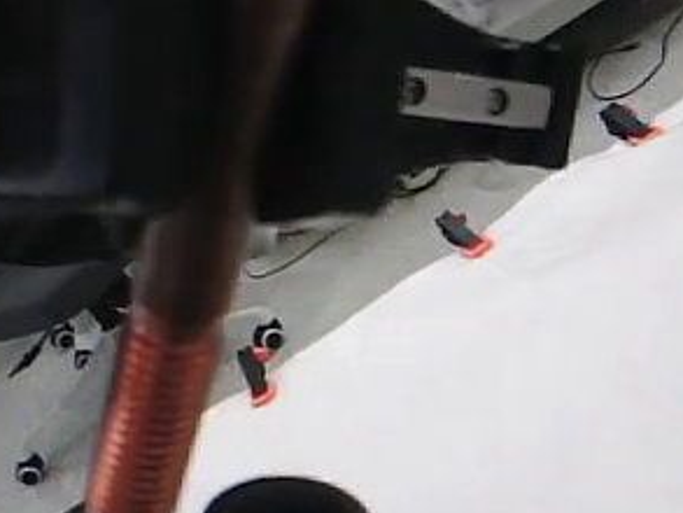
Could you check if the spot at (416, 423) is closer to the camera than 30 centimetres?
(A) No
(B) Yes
(A)
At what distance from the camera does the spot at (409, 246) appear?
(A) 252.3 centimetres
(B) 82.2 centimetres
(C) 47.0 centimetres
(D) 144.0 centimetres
(A)
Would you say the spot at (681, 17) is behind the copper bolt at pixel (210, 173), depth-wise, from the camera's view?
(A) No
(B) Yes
(B)
